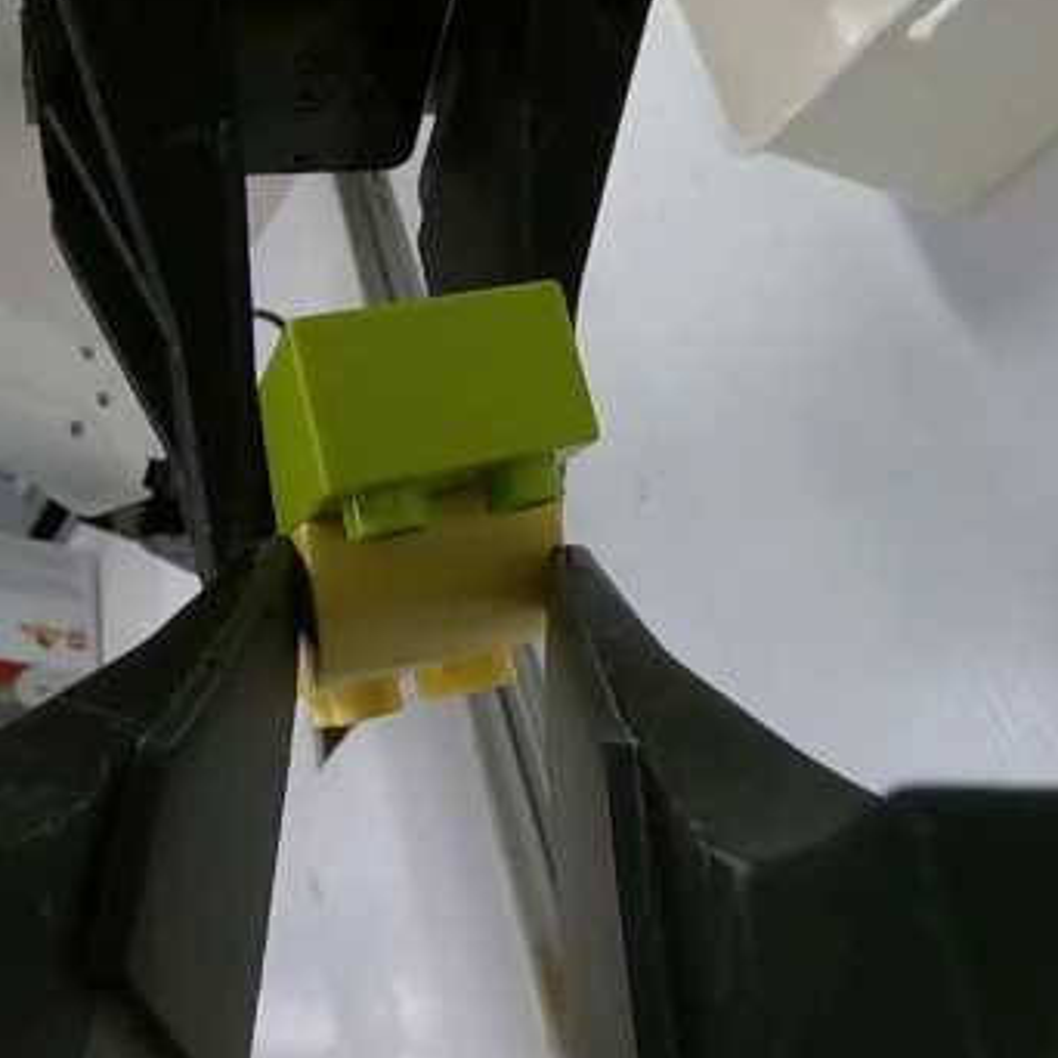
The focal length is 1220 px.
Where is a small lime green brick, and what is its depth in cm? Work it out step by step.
Location: (403, 403)
Edges: (267, 438), (585, 390)
Span in the image = sqrt((585 - 267)^2 + (438 - 390)^2) = 322 px
Real span ≈ 3.6 cm
Distance from the camera = focal length * real span / span in the image = 1220 * 3.6 / 322 = 13.6 cm
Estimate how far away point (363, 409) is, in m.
0.127
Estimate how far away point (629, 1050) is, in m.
0.070
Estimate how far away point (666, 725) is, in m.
0.088
